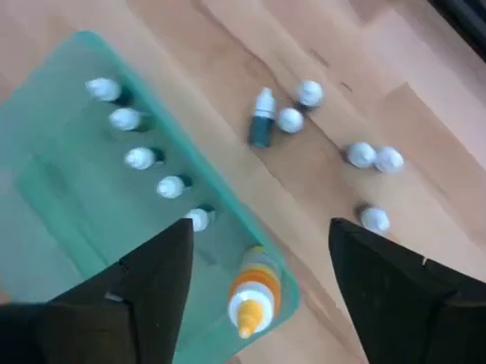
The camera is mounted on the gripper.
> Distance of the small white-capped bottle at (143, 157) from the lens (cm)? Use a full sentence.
The small white-capped bottle at (143, 157) sits 26.1 cm from the camera.
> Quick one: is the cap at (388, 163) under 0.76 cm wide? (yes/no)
no
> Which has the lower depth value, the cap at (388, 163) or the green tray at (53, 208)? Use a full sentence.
Between the cap at (388, 163) and the green tray at (53, 208), the one more in the foreground is the cap.
